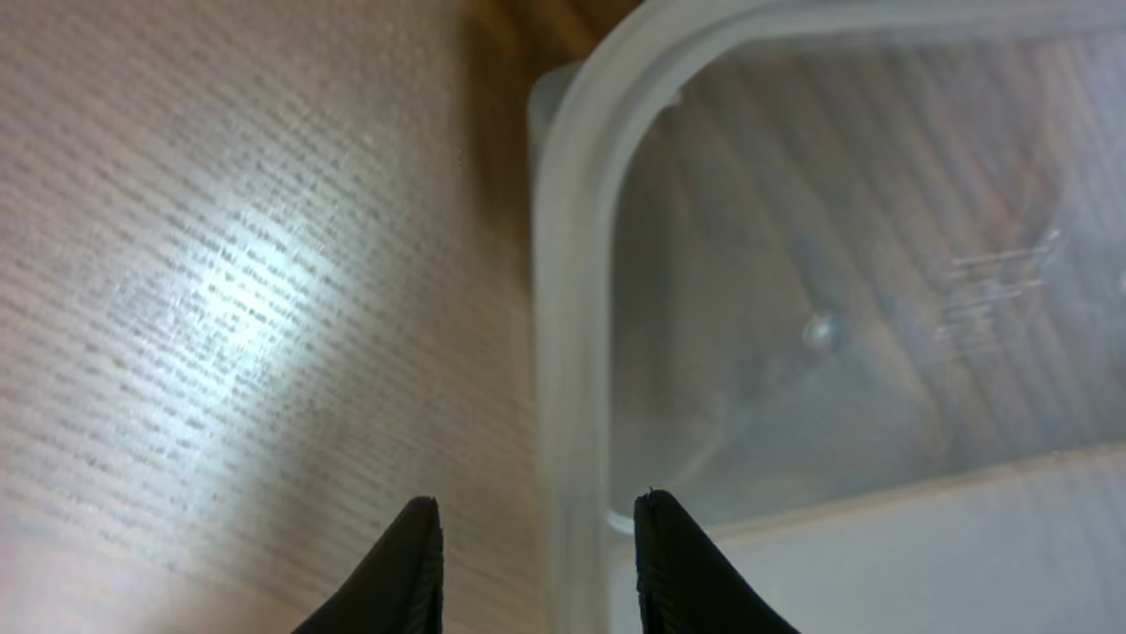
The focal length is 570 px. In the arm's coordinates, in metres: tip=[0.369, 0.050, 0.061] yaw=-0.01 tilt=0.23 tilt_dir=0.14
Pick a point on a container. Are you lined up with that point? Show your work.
Container: at (831, 168)
Where the gripper would land: (504, 333)
Error right in the picture ≈ 0.093 m
Error up in the picture ≈ 0.043 m
Picture right, in the arm's axes = (cos(yaw), sin(yaw)) = (cos(-0.01), sin(-0.01)) = (1.000, -0.010)
Picture up, in the arm's axes = (-sin(yaw), cos(yaw)) = (0.010, 1.000)
Move = error right × picture right + error up × picture up = 0.093 × (1.000, -0.010) + 0.043 × (0.010, 1.000) = (0.093, 0.042) m
Goal = tip + move = (0.369, 0.050) + (0.093, 0.042) = (0.462, 0.092) m
Length of the move = √(0.093² + 0.042²) = 0.102 m
Lined up (within 0.02 m)? 0.102 ≥ 0.02, so no
